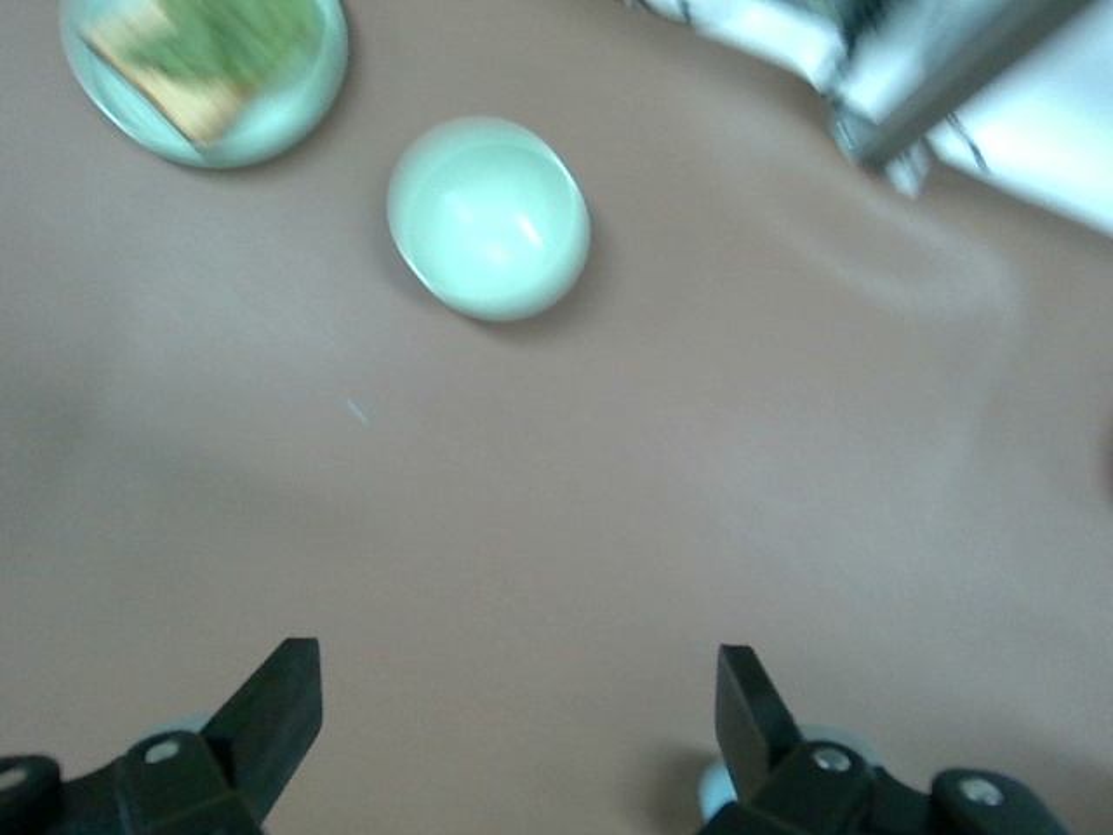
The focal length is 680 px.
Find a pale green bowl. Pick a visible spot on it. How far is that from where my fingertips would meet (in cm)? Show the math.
Where the fingertips would meet: at (519, 679), depth ≈ 16.4 cm
Pale green bowl: at (489, 221), depth ≈ 52.6 cm
Ahead = object depth − fingertip depth = 52.6 − 16.4 = 36.2 cm
Right of the fingertips ≈ -4.6 cm
Down from the fingertips ≈ -22.1 cm
Straight-line distance = √(ahead² + right² + down²) = √(36.2² + (-4.6)² + (-22.1)²) = 42.7 cm
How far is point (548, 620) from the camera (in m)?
0.53
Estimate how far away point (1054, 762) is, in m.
0.55
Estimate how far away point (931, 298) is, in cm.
56.1
